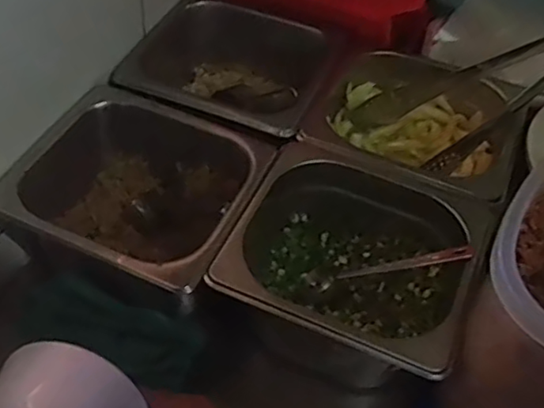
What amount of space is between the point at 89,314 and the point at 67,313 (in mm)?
15

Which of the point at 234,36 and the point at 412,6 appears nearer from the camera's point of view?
the point at 412,6

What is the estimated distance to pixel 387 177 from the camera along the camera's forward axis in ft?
1.63

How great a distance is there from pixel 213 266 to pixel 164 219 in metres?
0.14

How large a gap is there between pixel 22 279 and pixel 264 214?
0.22 m

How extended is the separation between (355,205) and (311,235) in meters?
0.05

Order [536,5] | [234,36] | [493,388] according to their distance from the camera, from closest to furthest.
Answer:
1. [493,388]
2. [234,36]
3. [536,5]

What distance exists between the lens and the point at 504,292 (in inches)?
12.96

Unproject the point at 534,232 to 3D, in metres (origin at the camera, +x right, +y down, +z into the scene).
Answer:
(0.159, 0.018, 0.384)

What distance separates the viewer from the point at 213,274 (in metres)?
0.42

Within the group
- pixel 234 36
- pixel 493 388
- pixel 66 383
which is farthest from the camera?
pixel 234 36

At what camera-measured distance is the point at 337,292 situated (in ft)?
1.68

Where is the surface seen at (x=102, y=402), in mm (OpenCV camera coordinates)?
(-88, 103, 314)

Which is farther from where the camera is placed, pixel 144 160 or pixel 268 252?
pixel 144 160

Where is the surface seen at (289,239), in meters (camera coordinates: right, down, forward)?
(0.014, 0.030, 0.533)

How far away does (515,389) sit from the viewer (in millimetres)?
422

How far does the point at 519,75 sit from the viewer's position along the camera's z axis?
0.70 meters

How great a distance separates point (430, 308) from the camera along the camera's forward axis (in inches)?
18.57

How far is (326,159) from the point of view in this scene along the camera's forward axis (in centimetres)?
51.2

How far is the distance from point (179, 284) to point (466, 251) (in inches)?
8.15

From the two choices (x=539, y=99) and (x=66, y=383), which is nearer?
(x=66, y=383)

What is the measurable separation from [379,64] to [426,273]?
22.5 cm

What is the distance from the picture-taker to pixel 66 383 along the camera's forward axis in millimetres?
314
